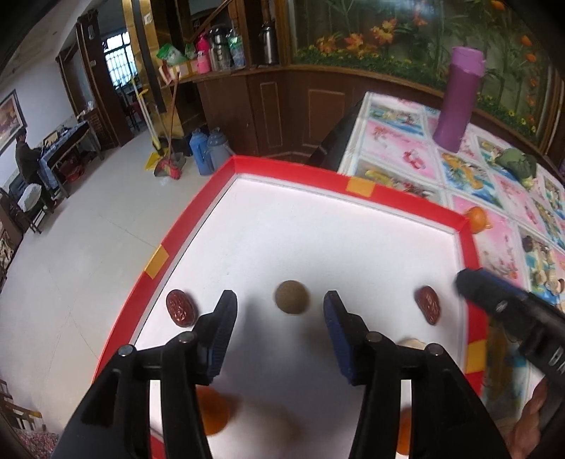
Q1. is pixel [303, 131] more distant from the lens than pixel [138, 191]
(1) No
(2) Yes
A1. 1

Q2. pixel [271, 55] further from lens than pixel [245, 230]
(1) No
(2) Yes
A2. 2

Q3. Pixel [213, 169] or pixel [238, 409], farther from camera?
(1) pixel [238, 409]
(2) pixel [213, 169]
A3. 2

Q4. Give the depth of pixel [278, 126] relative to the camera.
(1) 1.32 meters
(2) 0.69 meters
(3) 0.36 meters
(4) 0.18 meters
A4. 1

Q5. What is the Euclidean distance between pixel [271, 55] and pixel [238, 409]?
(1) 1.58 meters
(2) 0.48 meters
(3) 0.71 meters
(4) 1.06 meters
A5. 1

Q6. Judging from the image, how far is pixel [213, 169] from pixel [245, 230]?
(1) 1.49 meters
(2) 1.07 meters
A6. 1

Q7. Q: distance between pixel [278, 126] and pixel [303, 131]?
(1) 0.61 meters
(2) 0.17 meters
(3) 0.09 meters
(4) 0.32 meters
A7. 2

